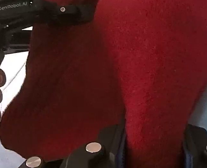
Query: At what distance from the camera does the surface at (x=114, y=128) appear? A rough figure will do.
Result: about 103 mm
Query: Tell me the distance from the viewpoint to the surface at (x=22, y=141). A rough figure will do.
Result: about 185 mm
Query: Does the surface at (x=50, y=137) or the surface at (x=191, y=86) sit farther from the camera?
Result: the surface at (x=50, y=137)
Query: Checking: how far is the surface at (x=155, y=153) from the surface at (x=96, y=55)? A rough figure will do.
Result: about 90 mm
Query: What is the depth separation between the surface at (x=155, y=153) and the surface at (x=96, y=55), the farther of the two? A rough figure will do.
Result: about 64 mm
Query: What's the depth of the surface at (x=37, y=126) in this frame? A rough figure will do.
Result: about 183 mm
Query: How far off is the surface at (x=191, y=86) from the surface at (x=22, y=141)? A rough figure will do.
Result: about 166 mm
